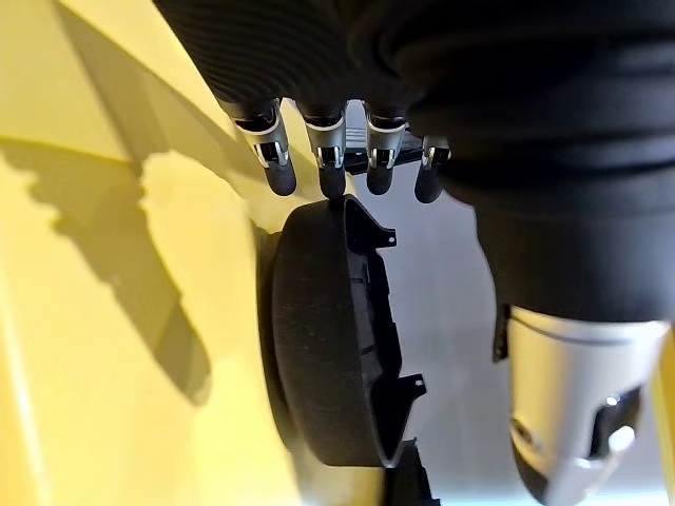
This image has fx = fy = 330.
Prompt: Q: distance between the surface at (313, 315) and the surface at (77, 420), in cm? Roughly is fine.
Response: 9 cm

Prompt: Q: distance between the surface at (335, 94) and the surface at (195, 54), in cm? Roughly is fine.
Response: 3 cm

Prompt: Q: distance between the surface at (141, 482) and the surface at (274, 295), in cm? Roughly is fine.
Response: 9 cm

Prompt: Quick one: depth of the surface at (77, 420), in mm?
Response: 77 mm

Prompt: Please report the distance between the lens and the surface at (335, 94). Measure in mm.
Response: 85 mm

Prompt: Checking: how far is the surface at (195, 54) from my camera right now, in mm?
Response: 75 mm

